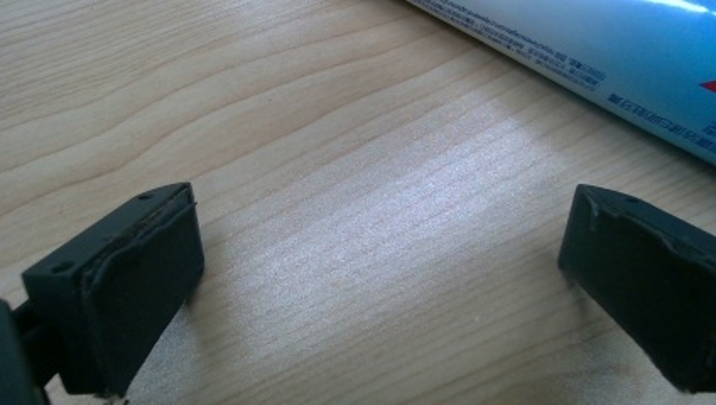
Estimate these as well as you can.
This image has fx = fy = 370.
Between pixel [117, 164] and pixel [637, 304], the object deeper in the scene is pixel [117, 164].
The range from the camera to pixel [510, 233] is 104 millimetres.
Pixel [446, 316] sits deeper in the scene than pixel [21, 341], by 46 millimetres.
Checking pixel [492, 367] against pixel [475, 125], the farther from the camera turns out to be pixel [475, 125].
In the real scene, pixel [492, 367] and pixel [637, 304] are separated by 40 millimetres, point to point.
